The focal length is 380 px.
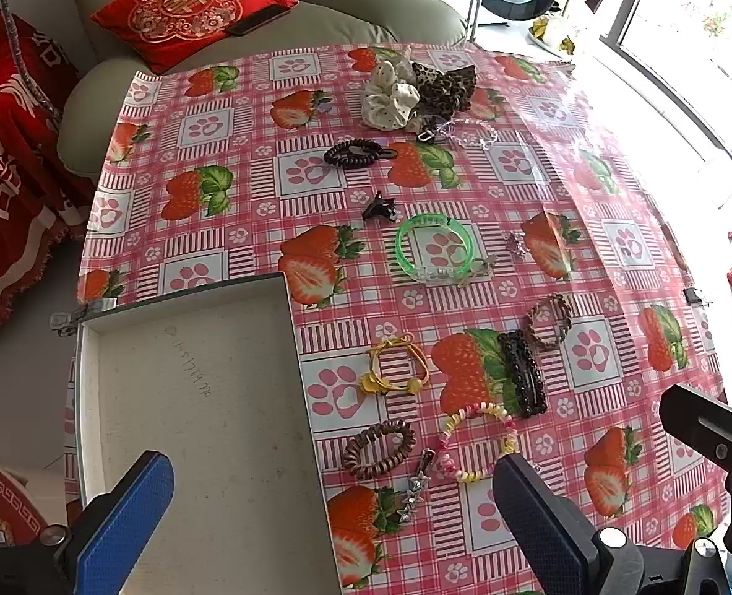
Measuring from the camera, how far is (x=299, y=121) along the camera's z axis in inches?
17.61

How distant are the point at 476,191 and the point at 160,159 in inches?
15.27

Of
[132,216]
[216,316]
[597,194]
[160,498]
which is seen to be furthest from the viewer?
[597,194]

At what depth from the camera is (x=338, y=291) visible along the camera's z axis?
0.347 metres

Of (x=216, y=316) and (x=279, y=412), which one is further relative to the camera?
(x=216, y=316)

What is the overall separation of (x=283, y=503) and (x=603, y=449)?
0.298m

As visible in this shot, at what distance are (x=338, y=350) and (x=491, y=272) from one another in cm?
17.0

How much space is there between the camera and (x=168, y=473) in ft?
0.324

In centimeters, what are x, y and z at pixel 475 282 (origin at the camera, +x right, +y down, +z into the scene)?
(10.6, -1.6, 35.9)

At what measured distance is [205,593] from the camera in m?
0.224

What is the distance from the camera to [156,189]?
0.397 m

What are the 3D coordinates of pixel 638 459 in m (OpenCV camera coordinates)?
(0.284, 0.151, 0.291)

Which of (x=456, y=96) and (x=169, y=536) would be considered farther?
(x=456, y=96)

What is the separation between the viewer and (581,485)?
0.281 metres

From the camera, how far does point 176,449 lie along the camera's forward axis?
27.5 cm

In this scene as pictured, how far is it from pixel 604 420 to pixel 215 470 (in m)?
0.361

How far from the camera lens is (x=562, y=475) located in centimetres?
28.6

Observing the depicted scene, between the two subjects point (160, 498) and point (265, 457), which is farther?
point (265, 457)

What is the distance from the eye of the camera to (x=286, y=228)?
374 mm

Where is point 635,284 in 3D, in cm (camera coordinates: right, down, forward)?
(32.2, -2.6, 37.4)

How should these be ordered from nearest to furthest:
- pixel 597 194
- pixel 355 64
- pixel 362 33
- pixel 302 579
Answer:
pixel 302 579 < pixel 597 194 < pixel 355 64 < pixel 362 33

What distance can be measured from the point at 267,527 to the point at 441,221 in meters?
0.330

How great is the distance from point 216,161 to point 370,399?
0.329m
